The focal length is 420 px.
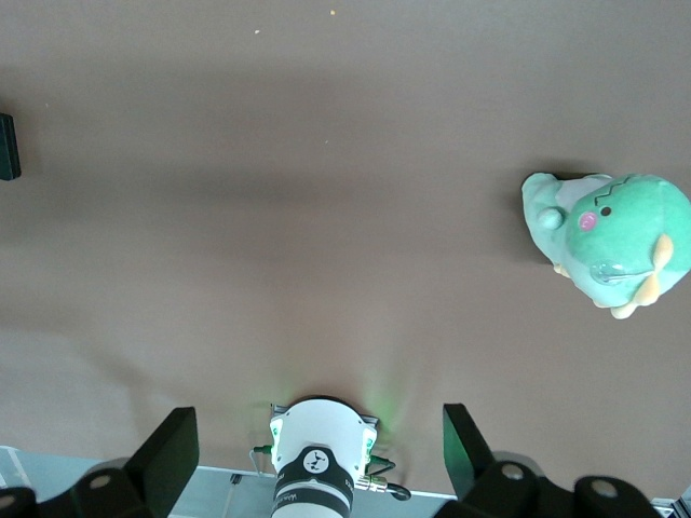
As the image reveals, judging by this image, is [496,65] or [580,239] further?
[496,65]

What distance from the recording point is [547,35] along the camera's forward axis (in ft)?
1.404

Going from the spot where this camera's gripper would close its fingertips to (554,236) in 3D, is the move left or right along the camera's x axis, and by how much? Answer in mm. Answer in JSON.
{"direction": "right", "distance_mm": 230}

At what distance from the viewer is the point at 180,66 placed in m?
0.468

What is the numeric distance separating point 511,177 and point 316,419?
1.554ft

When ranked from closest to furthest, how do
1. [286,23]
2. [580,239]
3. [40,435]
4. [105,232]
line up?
[580,239] → [286,23] → [105,232] → [40,435]

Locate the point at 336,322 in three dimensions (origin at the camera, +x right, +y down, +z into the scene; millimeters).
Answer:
(-18, 92, 630)

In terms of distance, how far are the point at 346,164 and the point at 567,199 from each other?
0.248 metres

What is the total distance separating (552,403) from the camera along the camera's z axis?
26.79 inches

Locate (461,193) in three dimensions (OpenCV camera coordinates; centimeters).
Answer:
(14.1, -8.3, 51.8)

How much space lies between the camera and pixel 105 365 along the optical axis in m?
0.713

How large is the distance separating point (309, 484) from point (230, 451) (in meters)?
0.282

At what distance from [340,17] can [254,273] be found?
13.48 inches

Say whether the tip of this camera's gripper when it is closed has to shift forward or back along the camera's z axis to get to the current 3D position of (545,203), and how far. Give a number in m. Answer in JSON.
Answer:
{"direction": "forward", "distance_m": 0.282}

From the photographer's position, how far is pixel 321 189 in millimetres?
529

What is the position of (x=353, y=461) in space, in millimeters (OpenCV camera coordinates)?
(9, 316, 655)

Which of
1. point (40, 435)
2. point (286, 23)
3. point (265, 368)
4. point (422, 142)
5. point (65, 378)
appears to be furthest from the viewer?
point (40, 435)

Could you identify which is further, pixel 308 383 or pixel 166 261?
pixel 308 383

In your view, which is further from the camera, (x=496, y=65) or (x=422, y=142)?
(x=422, y=142)

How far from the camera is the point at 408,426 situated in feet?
2.406

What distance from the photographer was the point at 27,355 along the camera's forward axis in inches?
28.08

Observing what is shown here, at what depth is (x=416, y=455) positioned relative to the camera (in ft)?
2.527

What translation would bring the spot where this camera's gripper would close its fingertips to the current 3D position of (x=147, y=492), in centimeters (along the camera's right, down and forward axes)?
(-4.4, 0.4, -5.0)

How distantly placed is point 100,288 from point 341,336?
37.4 centimetres

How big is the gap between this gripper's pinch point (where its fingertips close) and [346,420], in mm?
568

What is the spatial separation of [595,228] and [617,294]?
6.5cm

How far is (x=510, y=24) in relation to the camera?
426 millimetres
